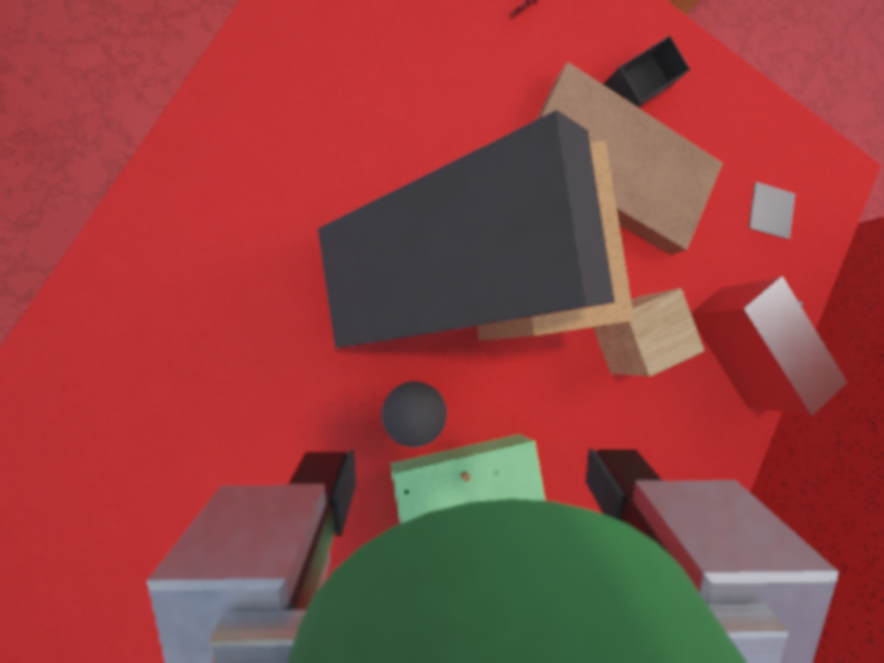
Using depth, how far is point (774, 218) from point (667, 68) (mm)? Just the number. 206
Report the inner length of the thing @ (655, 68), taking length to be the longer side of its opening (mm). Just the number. 69
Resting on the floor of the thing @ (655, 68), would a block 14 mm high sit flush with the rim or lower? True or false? true
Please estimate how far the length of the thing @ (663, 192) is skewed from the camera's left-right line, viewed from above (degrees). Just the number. 26
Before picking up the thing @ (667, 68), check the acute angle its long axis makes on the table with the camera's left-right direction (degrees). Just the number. 35
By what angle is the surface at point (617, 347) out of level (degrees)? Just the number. 90
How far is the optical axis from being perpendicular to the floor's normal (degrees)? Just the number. 78
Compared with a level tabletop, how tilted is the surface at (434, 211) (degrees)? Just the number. 53
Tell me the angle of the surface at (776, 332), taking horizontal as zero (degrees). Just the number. 0
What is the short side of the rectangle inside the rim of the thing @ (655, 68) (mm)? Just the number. 38
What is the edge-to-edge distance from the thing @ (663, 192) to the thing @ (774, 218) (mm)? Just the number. 65
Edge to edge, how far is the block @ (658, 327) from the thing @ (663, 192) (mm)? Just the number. 58
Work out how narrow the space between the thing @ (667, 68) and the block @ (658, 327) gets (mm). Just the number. 191
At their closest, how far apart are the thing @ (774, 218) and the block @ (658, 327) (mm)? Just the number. 162
